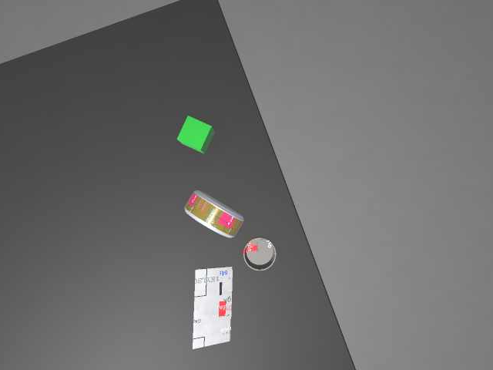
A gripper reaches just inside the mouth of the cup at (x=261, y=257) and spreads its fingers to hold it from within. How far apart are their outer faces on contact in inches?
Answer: 1.8 in
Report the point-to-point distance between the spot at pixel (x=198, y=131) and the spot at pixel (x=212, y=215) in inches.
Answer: 5.3 in
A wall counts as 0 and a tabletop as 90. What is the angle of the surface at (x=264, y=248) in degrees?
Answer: 90°
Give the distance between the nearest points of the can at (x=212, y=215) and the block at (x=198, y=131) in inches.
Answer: 2.4 in
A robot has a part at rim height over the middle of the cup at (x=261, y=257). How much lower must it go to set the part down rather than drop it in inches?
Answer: 1.3 in
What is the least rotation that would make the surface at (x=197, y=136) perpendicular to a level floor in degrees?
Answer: 90°
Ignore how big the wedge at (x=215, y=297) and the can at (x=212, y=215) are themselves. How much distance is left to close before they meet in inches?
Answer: 2.1 in
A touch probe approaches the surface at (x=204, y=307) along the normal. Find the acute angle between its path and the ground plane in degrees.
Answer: 57°
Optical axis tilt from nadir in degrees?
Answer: 4°
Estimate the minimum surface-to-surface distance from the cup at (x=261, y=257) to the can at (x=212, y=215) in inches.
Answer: 0.8 in
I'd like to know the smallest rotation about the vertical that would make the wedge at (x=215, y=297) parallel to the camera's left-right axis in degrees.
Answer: 88°
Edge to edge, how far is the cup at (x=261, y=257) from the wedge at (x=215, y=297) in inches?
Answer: 1.0 in
